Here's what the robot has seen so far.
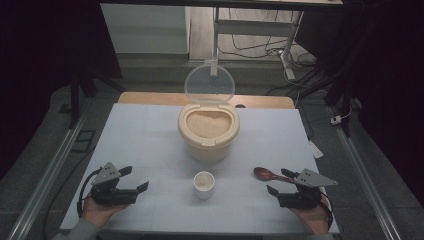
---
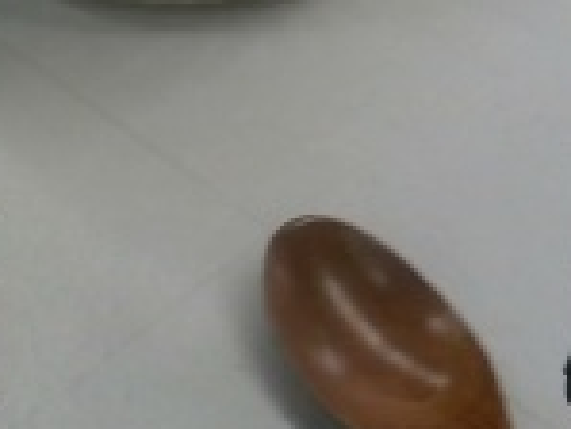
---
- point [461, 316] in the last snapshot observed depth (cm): 21.0
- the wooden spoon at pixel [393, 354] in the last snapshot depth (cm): 18.1
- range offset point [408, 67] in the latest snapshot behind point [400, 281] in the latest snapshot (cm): 8.9
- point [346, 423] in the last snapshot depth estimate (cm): 17.3
